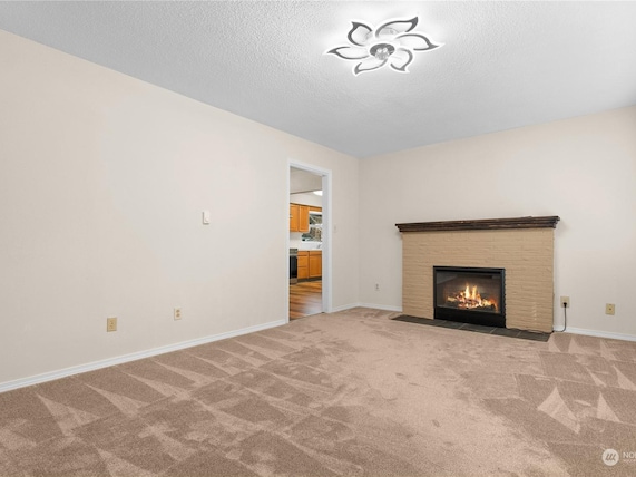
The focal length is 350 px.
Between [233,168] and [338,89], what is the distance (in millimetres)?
1415

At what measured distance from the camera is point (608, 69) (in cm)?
275

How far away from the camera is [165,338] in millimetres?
3243

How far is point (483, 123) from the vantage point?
4.03 meters

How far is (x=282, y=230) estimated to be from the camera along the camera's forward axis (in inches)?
174

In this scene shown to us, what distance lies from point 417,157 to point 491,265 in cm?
185

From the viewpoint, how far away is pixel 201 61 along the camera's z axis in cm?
276

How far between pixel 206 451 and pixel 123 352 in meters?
1.70

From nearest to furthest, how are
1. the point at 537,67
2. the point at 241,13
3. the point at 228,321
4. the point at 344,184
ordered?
the point at 241,13
the point at 537,67
the point at 228,321
the point at 344,184

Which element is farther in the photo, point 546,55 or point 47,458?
point 546,55

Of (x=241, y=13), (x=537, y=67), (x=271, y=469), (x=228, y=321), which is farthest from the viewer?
(x=228, y=321)

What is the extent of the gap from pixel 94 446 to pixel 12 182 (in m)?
1.84

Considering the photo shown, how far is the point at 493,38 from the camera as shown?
2363 millimetres

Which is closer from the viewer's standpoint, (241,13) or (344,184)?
(241,13)

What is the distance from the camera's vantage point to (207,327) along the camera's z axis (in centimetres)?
358

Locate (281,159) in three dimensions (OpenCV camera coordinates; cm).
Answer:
(-46, -99, 444)

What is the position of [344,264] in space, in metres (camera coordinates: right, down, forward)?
(0.42, 0.40, 5.42)

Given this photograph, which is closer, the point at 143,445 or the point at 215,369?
the point at 143,445

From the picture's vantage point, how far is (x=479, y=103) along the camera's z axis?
3460mm

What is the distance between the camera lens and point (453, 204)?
15.6 ft

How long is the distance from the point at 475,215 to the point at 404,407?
320 centimetres

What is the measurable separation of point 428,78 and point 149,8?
210cm

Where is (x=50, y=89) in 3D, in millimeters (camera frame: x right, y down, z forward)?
(-1938, -1080, 2617)
